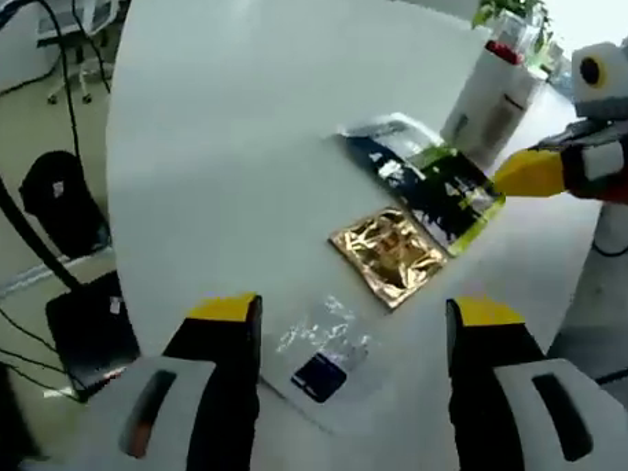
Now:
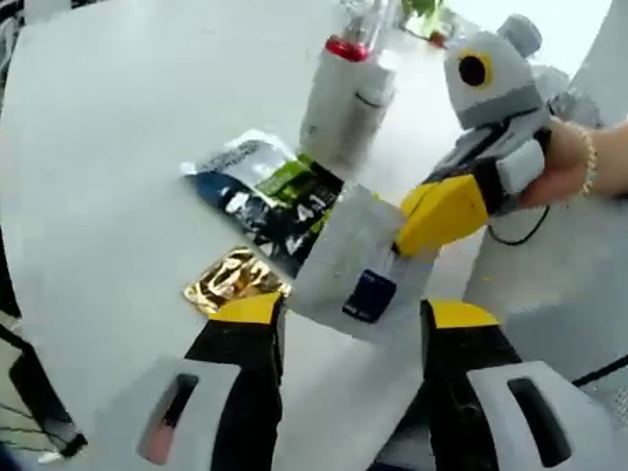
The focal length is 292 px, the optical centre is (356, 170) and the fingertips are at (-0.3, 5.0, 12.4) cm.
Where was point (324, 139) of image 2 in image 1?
[470, 131]
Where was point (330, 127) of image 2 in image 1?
[477, 120]
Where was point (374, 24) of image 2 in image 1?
[524, 35]
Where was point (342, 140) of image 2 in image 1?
[485, 137]
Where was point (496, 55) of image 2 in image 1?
[611, 62]
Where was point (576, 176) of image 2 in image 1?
out of view
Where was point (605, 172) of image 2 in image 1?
out of view
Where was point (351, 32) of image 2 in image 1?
[510, 37]
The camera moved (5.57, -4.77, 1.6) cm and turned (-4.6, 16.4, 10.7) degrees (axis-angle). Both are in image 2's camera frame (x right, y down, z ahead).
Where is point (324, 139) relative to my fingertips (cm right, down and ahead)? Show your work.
Same point in image 1: (470, 131)
Lens distortion: too large to triangulate
Estimated depth ≈ 29.6 cm
Right of the camera = (x − centre x) × depth / focal length = (324 − 356) × 29.6 / 292 = -3.2 cm
Down from the camera = (y − centre y) × depth / focal length = (139 − 170) × 29.6 / 292 = -3.1 cm
From the fingertips = (right, down, depth) − fingertips = (-3.2, -3.1, 29.6) − (-0.3, 5.0, 12.4) = (-2.9, -8.1, 17.2) cm
Would the fingertips close on that exact spot? no
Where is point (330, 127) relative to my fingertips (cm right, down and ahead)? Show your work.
Same point in image 1: (477, 120)
Lens distortion: too large to triangulate
Estimated depth ≈ 28.8 cm
Right of the camera = (x − centre x) × depth / focal length = (330 − 356) × 28.8 / 292 = -2.6 cm
Down from the camera = (y − centre y) × depth / focal length = (127 − 170) × 28.8 / 292 = -4.2 cm
From the fingertips = (right, down, depth) − fingertips = (-2.6, -4.2, 28.8) − (-0.3, 5.0, 12.4) = (-2.3, -9.2, 16.4) cm
Would the fingertips close on that exact spot? no
